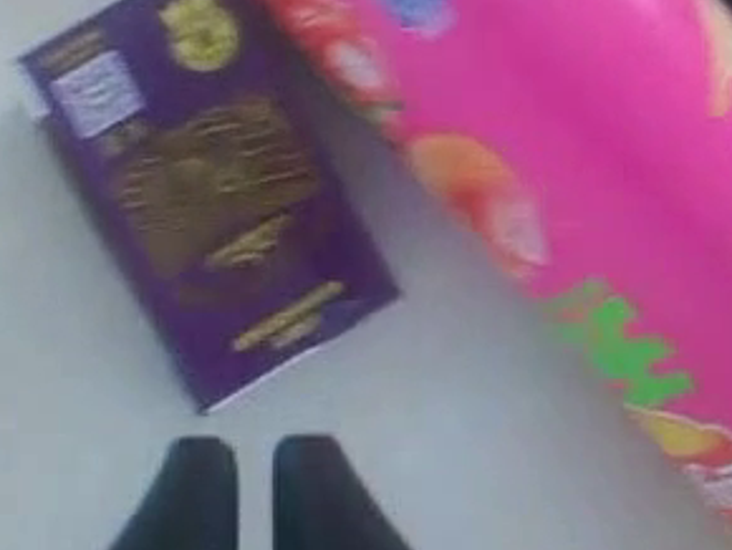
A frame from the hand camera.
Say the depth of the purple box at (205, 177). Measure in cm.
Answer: Roughly 26.0 cm.
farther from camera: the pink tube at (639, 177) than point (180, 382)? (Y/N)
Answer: N.
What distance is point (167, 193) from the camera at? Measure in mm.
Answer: Maybe 259 mm.
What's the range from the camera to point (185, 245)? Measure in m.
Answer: Point (185, 245) sits about 0.259 m away.
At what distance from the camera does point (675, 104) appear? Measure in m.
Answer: About 0.237 m.
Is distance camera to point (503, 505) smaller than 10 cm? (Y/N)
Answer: N.
